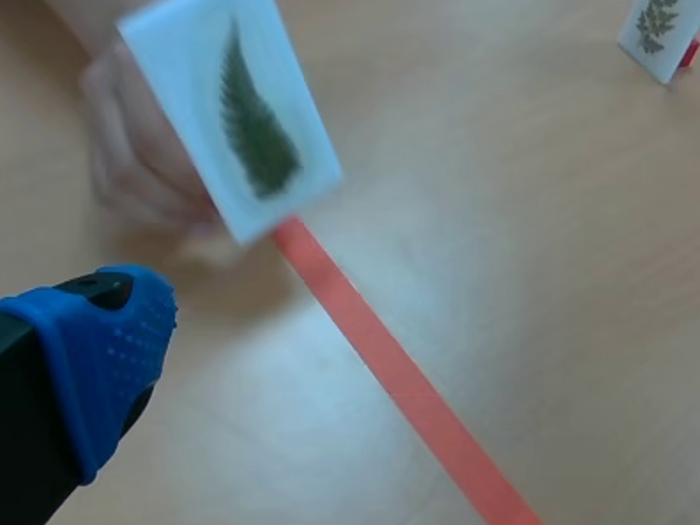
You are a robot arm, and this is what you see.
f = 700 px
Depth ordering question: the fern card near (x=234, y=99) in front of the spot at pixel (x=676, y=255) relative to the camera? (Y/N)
Y
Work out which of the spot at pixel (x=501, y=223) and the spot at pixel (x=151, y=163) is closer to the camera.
Looks like the spot at pixel (x=151, y=163).
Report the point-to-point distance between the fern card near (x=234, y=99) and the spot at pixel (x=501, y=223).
It comes to 16.5 cm.
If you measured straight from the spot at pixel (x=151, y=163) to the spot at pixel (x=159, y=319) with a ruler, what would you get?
I'd say 22.4 cm.
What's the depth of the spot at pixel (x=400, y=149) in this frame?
Its depth is about 40.6 cm.
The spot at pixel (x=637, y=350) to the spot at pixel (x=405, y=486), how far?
They're about 13.4 cm apart.
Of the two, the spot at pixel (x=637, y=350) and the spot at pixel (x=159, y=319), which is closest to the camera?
The spot at pixel (x=159, y=319), by the look of it.
